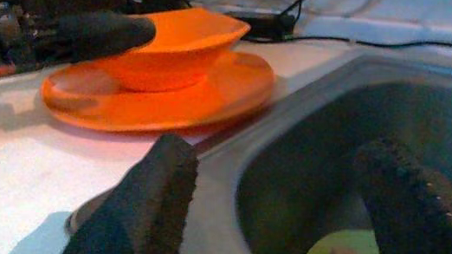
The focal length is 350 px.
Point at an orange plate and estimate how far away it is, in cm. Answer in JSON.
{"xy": [82, 96], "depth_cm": 33.8}
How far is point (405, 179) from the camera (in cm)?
7.8
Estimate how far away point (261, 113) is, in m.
0.314
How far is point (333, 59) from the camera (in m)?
0.469
